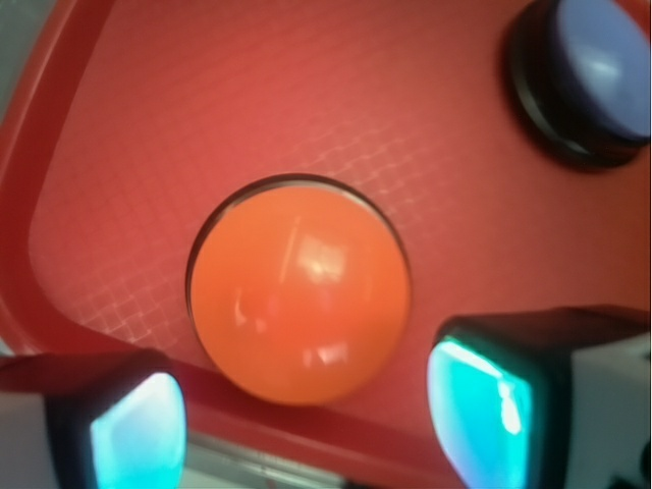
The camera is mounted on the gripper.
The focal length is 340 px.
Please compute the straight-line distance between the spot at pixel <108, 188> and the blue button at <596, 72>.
20.4 cm.
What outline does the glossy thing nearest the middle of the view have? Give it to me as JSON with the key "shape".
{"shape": "round"}
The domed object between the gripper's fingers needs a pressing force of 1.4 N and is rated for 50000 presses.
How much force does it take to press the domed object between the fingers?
It takes a pressing force of 1.4 N.
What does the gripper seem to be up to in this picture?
It seems to be reaching toward a domed object, perhaps to press it or pick it up.
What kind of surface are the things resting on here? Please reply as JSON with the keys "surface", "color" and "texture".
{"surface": "tray", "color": "red", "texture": "fine grid pattern"}
